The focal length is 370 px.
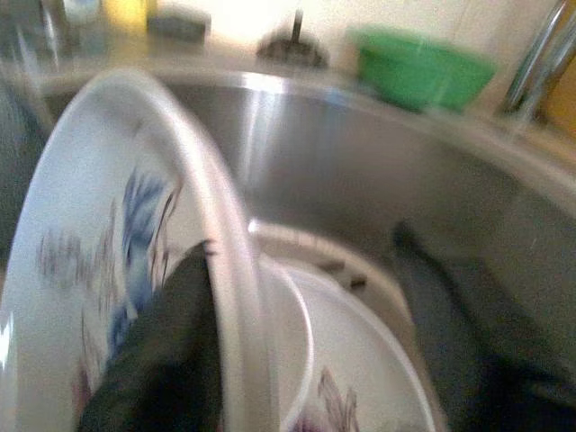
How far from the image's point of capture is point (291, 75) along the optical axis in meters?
0.357

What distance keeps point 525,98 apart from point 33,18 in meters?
0.443

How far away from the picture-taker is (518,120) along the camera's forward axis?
0.368m

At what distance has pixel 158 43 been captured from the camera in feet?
1.165

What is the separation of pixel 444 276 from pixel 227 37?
39.5cm

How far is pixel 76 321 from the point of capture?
16.9cm

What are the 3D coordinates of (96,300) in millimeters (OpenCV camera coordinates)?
(-84, 40, 159)

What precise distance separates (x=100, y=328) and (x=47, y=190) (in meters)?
0.067

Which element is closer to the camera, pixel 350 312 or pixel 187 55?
pixel 350 312

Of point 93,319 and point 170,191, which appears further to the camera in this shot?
point 93,319

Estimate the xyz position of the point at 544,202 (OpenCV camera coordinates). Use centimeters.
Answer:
(17.9, -0.4, 25.2)

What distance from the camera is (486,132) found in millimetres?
327

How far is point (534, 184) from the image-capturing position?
26.2 cm

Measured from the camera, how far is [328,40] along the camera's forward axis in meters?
0.403

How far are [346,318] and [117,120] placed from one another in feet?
0.717

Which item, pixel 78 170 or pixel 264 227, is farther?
pixel 264 227

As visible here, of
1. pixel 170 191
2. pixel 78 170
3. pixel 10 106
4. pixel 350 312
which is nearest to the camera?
pixel 170 191

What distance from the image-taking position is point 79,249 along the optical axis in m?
0.162

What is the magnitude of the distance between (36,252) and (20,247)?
0.011m

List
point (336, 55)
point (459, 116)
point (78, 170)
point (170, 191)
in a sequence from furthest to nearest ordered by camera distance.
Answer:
point (336, 55) → point (459, 116) → point (78, 170) → point (170, 191)

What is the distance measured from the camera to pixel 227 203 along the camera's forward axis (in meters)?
0.080

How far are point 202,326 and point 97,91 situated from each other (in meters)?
0.102

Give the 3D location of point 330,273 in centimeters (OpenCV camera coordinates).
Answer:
(4.1, 6.1, 34.9)
